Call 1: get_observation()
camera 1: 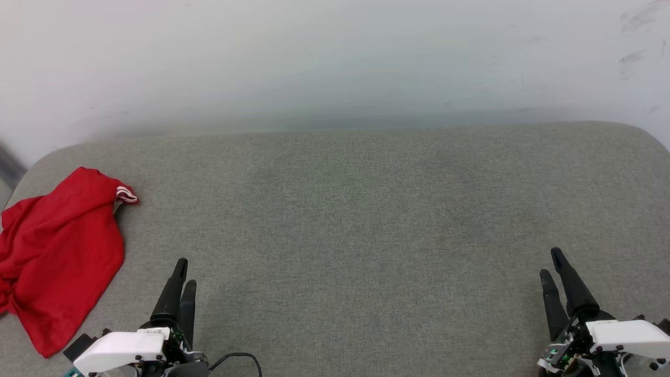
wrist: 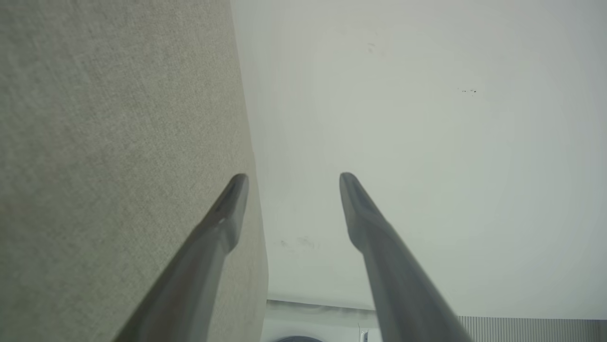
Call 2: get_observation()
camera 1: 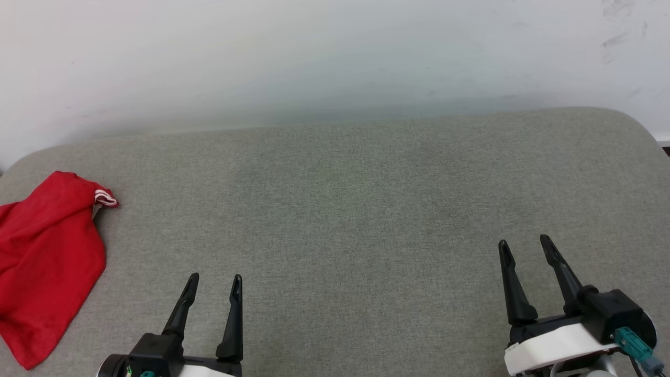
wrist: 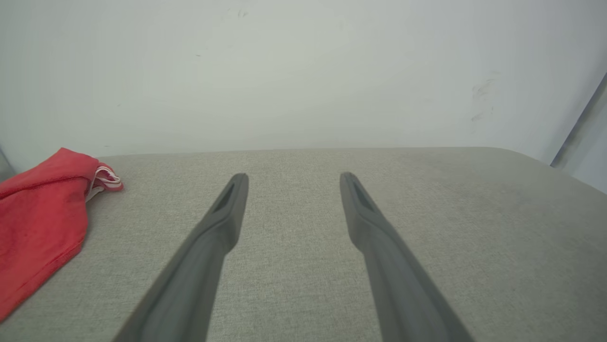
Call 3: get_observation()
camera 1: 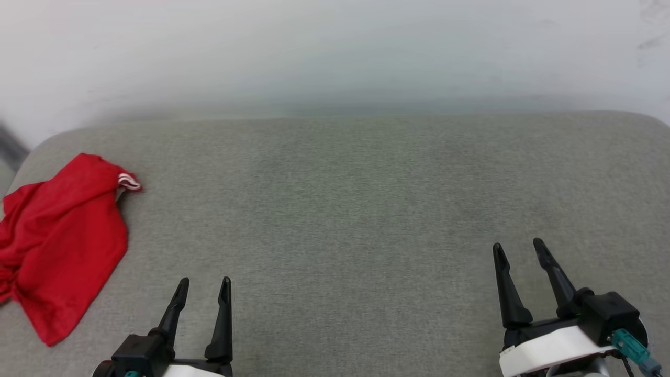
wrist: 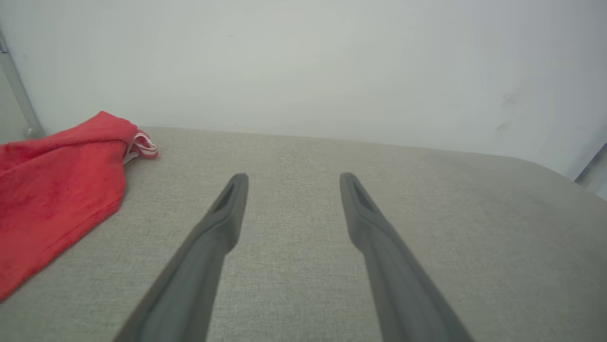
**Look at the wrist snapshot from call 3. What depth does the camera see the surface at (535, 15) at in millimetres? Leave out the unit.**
571

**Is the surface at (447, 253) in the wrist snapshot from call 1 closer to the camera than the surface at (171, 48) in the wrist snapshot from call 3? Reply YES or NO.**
NO

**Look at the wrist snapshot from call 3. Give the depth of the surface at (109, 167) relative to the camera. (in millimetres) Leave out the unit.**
252

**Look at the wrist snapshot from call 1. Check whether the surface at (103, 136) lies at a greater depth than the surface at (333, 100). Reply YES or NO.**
NO

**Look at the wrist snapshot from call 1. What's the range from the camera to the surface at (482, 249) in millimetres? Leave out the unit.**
837

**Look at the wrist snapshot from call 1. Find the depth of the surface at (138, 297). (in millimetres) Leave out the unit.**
153

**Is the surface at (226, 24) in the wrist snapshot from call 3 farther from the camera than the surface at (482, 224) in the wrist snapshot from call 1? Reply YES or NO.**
NO

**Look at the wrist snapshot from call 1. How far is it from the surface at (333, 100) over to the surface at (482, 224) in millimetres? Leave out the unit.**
685

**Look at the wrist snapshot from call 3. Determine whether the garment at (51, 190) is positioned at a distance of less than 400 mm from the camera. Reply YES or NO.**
YES

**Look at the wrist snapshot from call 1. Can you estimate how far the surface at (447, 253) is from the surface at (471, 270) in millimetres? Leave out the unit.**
102

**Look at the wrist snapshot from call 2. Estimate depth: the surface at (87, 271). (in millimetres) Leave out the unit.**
207

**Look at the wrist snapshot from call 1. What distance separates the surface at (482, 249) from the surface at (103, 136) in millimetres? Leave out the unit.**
1104

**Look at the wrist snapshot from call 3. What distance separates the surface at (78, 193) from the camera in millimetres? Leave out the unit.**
228

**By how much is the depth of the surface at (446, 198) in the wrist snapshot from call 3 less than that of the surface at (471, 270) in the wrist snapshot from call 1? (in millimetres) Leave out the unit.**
527

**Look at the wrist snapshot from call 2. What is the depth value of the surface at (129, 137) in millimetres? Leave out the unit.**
592

